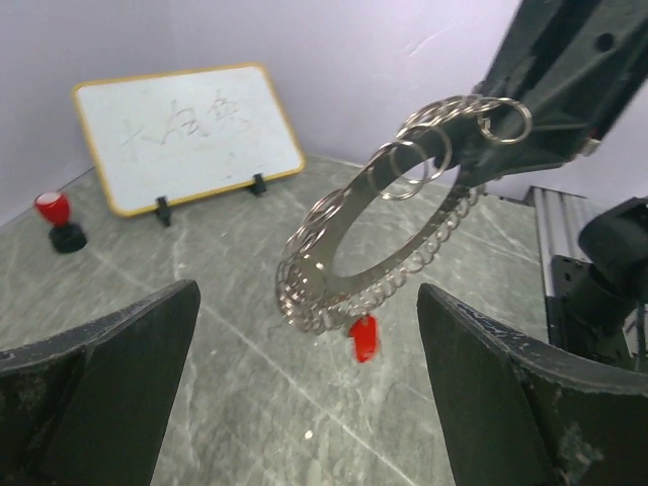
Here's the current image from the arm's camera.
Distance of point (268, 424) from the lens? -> Approximately 36.2 cm
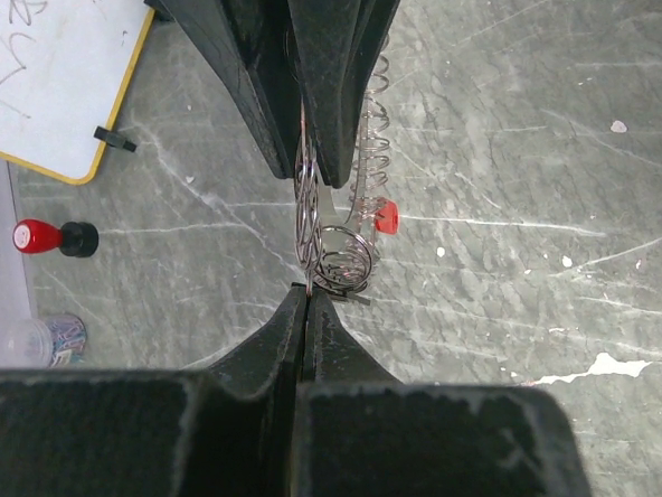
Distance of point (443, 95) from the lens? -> Approximately 37.0 cm
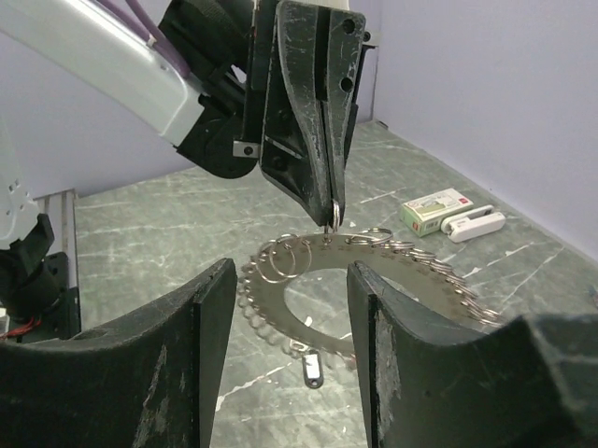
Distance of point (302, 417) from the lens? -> Approximately 39.5 cm
